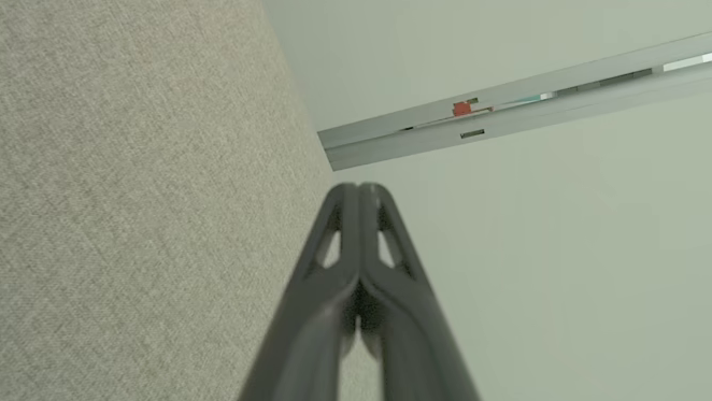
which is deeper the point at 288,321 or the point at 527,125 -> The point at 527,125
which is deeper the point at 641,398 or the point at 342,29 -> The point at 641,398
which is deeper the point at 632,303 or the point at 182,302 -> The point at 632,303
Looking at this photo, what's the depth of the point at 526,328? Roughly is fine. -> About 958 mm
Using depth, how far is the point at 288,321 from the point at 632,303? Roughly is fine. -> About 965 mm
